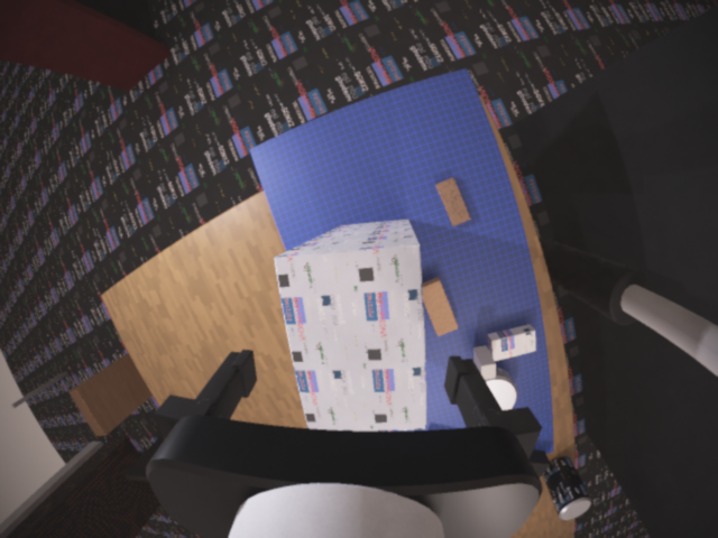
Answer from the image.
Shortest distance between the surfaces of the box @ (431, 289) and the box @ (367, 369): 0.5 cm
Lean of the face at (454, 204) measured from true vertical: 90°
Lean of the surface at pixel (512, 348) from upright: 90°
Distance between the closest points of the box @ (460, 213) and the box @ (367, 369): 5.0 cm
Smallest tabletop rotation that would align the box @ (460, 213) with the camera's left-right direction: 65°
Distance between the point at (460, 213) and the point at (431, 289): 10.6 cm
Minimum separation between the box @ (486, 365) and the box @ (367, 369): 10.1 cm
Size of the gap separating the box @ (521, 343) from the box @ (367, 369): 11.1 cm
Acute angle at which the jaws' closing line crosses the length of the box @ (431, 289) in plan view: 64°
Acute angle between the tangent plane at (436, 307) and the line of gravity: 90°
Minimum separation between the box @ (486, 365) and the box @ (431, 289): 4.8 cm
